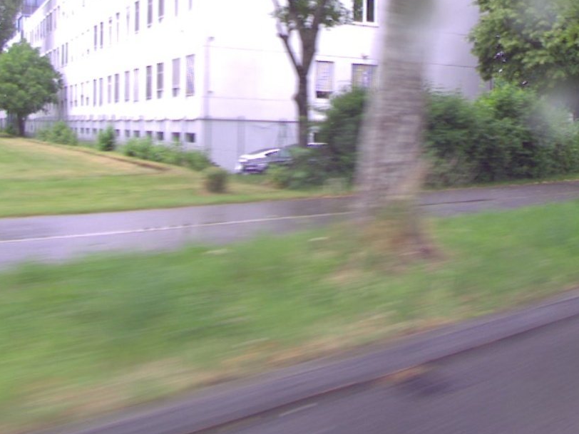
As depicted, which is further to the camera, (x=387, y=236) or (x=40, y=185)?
(x=40, y=185)

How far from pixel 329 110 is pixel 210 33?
15885 mm

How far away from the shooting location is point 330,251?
767cm

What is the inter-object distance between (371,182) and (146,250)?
2.65 m

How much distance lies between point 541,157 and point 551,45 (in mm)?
8968

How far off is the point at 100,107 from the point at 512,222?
44498mm

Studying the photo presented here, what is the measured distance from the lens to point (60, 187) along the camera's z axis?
14.7m

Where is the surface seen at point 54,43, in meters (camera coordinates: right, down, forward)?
(-23.05, -16.47, 69.02)

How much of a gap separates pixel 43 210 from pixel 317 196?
596cm

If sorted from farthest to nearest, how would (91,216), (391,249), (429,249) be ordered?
1. (91,216)
2. (429,249)
3. (391,249)

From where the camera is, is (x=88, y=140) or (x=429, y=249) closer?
(x=429, y=249)

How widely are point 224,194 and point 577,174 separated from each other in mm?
14974

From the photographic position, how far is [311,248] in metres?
7.87

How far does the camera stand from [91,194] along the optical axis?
46.6 feet

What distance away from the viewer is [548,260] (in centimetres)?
796

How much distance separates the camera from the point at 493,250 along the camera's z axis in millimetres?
7968

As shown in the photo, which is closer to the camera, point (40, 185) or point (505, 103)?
point (40, 185)

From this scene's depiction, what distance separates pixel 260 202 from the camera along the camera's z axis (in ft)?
45.3

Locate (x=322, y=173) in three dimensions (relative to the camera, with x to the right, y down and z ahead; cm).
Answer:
(80, -100, 1690)

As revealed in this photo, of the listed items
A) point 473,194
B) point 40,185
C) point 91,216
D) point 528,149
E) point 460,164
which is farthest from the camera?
point 528,149

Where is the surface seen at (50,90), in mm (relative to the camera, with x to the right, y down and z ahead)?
(-21880, -11203, 64684)

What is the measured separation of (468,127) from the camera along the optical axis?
20.1 meters

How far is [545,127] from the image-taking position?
76.4ft
